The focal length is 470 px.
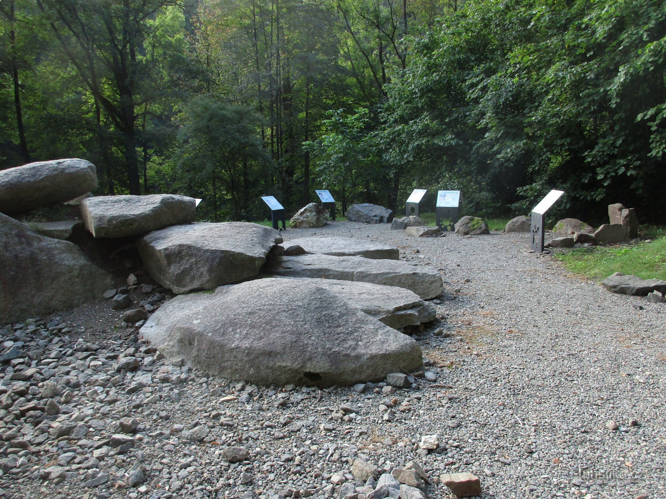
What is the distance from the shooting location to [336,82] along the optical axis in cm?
1776

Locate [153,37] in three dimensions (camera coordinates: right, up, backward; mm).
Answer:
(-5762, 6803, -15187)

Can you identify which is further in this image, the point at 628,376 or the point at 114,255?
the point at 114,255

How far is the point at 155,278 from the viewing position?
4624 mm

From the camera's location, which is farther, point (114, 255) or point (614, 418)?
point (114, 255)

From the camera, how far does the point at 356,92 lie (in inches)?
764

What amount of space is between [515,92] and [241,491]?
1077cm

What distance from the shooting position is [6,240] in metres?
4.15

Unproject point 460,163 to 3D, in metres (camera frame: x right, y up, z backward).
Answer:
(3.60, 2.45, -13.40)

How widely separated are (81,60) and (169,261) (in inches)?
464

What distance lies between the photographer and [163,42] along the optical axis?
1543cm

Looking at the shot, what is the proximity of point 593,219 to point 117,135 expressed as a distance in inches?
498

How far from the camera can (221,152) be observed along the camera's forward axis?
1397cm

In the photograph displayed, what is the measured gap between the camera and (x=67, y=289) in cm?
435

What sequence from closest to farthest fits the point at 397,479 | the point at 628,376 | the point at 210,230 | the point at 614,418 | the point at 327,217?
the point at 397,479 → the point at 614,418 → the point at 628,376 → the point at 210,230 → the point at 327,217

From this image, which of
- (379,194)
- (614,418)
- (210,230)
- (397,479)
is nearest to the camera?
(397,479)

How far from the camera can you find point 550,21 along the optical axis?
8933 millimetres

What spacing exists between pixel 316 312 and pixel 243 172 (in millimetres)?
12542

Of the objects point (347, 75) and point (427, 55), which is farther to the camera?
point (347, 75)

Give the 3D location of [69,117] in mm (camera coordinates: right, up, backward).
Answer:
(-7306, 3670, -13120)

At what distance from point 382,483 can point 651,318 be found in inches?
140

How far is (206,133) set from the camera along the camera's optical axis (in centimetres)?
1352

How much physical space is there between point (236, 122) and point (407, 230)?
21.8 feet
